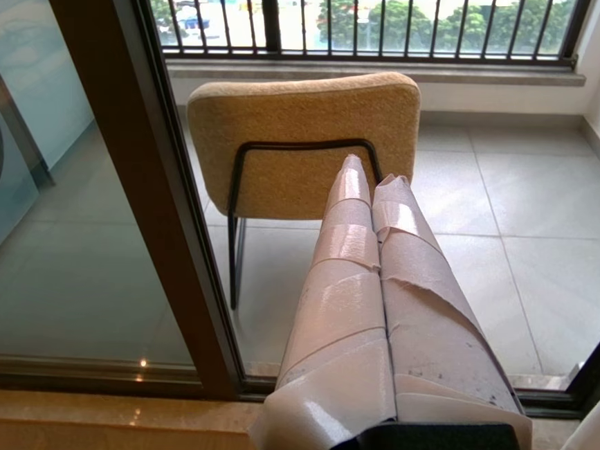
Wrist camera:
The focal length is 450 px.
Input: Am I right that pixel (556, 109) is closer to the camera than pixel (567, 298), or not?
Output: no
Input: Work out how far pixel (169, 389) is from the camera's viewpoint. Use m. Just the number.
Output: 1.32
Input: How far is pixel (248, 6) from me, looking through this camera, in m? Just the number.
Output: 2.24
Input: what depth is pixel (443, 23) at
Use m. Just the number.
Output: 2.15
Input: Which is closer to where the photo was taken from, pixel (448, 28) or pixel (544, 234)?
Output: pixel (544, 234)
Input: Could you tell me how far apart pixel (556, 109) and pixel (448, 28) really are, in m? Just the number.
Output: 0.70
